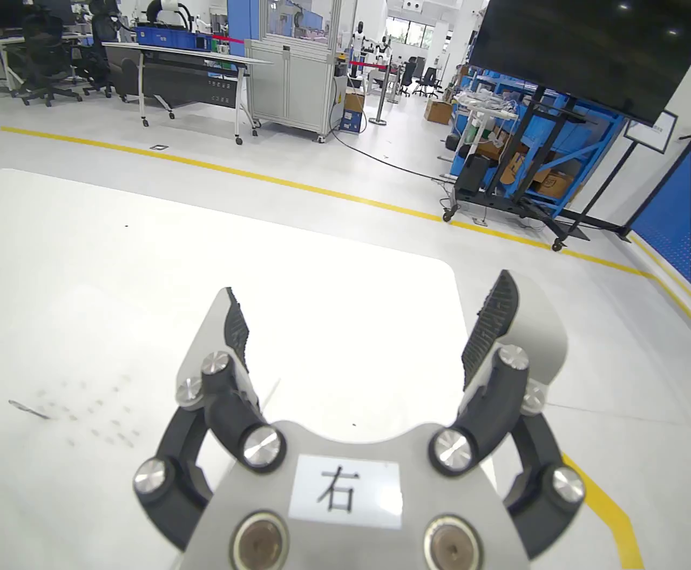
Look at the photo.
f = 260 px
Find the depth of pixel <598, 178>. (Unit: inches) Roughly 95.7in.
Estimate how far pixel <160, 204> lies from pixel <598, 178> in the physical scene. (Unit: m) The distance is about 3.513m.
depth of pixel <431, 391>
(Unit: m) 0.312m or so.
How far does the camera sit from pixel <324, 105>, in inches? 111.0in or so.
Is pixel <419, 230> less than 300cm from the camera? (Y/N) Y
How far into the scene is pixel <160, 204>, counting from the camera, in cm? Pixel <160, 204> sits about 49.7cm away.
